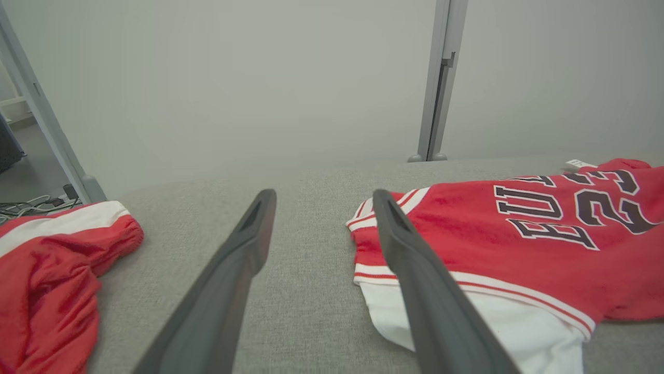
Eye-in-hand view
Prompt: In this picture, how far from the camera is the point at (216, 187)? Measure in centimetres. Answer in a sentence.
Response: The point at (216, 187) lies at roughly 39 centimetres from the camera.

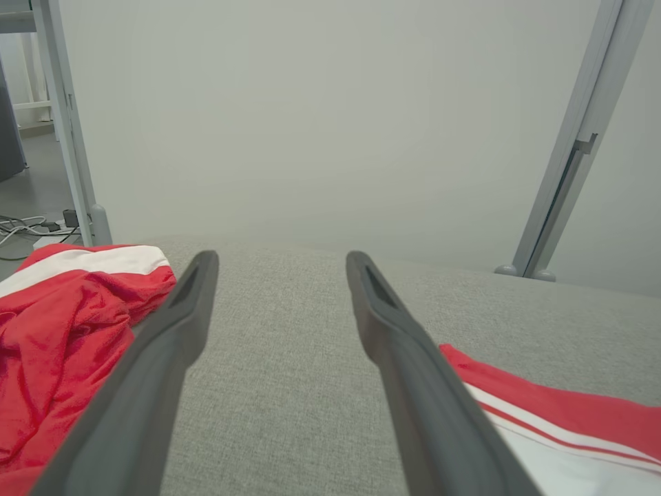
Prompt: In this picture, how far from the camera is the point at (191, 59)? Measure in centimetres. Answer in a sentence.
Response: The point at (191, 59) lies at roughly 62 centimetres from the camera.

